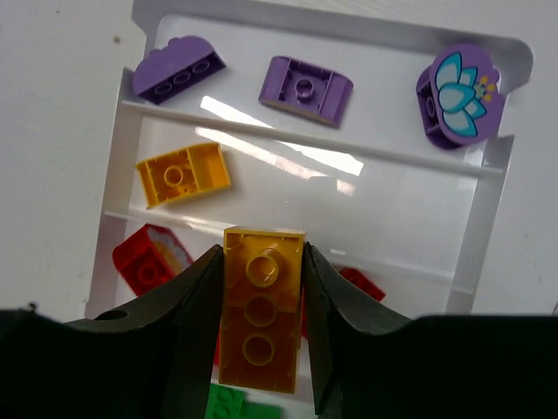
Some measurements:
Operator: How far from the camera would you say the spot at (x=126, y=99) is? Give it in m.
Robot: Depth: 0.242 meters.
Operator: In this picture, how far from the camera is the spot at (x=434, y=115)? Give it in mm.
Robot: Depth: 227 millimeters.
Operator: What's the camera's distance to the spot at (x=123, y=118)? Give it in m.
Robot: Close to 0.245 meters.
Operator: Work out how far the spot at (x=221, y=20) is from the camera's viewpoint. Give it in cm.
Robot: Roughly 25.7 centimeters.
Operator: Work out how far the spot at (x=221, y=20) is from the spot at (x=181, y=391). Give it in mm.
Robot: Estimated: 260 millimeters.
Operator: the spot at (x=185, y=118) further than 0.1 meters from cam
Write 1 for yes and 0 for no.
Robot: 1
